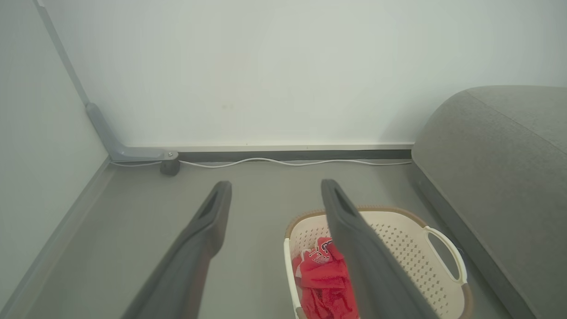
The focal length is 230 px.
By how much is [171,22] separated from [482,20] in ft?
2.612

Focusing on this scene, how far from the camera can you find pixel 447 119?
1.849 feet

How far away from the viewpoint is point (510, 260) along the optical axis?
392 mm

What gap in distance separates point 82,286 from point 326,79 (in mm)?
798

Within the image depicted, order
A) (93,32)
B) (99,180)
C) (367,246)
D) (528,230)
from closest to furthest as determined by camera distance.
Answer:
1. (367,246)
2. (528,230)
3. (93,32)
4. (99,180)

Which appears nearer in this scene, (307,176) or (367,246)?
(367,246)

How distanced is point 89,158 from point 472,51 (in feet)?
3.711

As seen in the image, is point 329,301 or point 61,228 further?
point 61,228

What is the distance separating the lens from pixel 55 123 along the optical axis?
0.503 meters

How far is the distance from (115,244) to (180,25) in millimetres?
571

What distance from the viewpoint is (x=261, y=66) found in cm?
61.9

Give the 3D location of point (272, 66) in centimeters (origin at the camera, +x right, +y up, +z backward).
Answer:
(-2.9, 25.4, -62.3)

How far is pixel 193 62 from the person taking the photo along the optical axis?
597 millimetres

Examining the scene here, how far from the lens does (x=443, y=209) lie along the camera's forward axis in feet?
1.889

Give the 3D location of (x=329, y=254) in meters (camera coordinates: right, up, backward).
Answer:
(0.095, -0.195, -0.453)

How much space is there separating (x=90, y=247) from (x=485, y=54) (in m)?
1.203

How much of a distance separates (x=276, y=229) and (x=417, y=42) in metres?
0.633

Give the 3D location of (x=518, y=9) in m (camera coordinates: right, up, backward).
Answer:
(0.619, 0.395, -0.560)

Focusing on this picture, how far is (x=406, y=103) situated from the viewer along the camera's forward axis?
72.9cm

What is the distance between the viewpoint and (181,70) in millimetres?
608

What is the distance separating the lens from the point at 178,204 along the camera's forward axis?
655 millimetres

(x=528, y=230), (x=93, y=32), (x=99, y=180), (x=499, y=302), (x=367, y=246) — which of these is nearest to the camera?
(x=367, y=246)

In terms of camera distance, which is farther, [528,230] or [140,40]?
[140,40]
